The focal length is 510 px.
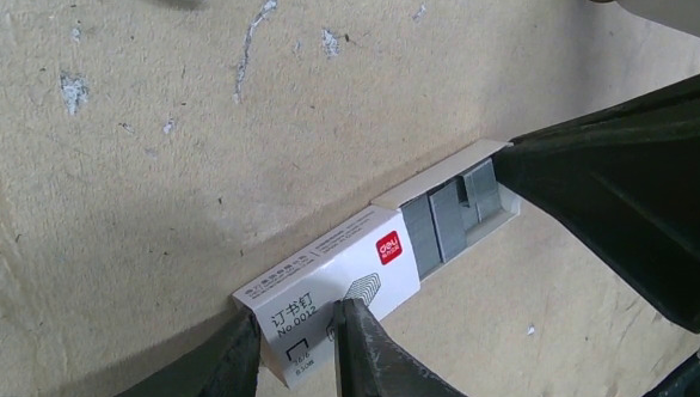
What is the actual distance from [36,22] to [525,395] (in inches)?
9.62

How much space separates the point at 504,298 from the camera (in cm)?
22.3

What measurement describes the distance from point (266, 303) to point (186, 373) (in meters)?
0.04

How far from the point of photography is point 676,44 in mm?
274

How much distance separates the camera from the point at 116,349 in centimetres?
12.7

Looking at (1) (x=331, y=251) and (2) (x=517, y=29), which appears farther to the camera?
(2) (x=517, y=29)

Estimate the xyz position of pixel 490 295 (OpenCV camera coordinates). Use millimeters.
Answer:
(59, 41, 216)

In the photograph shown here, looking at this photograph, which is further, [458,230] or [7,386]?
[458,230]

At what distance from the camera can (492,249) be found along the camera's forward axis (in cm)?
21.2

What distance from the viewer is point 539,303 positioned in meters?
0.24

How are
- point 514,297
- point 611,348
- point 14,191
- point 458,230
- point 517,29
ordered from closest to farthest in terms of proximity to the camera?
point 14,191 → point 458,230 → point 517,29 → point 514,297 → point 611,348

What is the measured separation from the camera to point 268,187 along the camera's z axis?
0.15 m

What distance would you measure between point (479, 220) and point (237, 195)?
89 millimetres

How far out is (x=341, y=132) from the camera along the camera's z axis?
0.520 ft

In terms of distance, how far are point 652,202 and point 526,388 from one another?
134 mm

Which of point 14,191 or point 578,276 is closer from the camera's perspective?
point 14,191

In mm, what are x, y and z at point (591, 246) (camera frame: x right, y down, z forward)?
(78, 16, 167)

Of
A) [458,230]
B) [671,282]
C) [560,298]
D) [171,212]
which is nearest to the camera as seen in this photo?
[171,212]

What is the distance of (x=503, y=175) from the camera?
0.599 ft

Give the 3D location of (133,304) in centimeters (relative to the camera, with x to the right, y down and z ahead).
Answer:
(-5.6, 2.7, 12.8)

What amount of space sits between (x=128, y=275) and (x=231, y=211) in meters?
0.03

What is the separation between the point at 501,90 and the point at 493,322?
3.82 inches

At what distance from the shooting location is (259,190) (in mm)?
145
